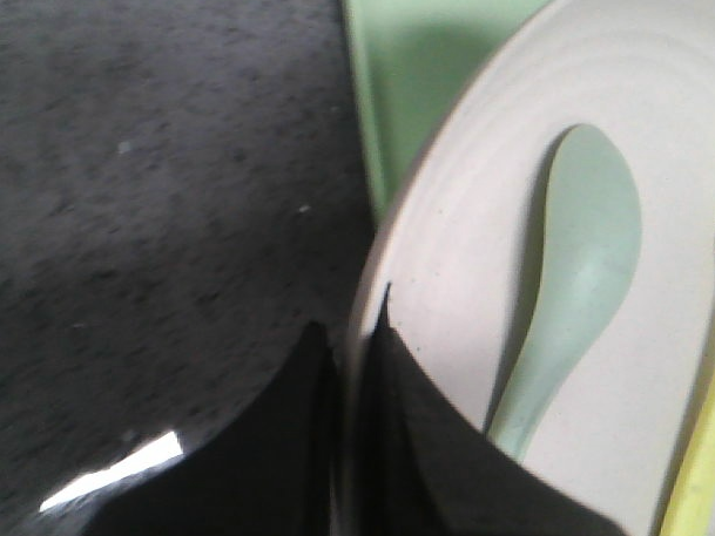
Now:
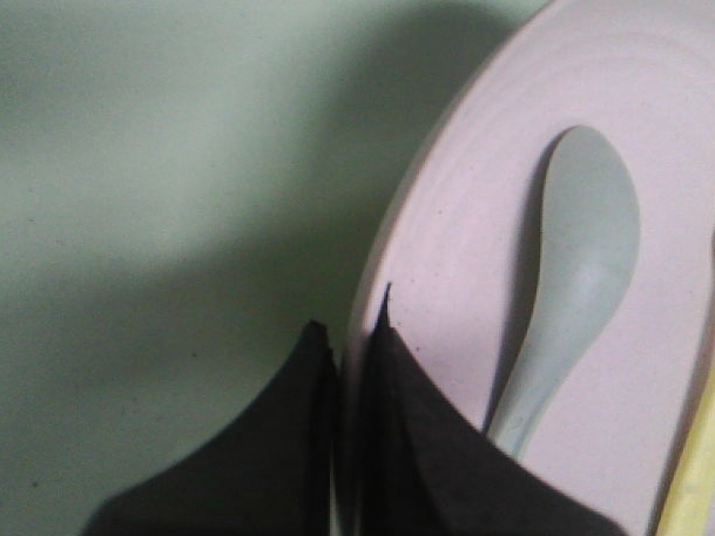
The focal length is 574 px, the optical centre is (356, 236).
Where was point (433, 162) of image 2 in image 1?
moved
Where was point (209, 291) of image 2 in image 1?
hidden
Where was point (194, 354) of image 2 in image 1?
hidden
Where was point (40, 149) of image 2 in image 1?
out of view
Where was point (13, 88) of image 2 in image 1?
out of view
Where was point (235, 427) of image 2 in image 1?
on the gripper
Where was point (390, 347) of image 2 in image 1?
on the gripper
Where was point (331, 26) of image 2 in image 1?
out of view
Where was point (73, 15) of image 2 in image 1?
out of view
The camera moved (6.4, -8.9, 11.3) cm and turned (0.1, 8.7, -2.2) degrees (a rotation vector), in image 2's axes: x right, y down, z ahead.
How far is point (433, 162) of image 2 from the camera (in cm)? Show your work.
In image 1: it moved, so can't triangulate
Depth ~ 12.8 cm
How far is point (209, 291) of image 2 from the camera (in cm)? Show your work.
In image 1: hidden, so can't triangulate
Depth ~ 15.8 cm
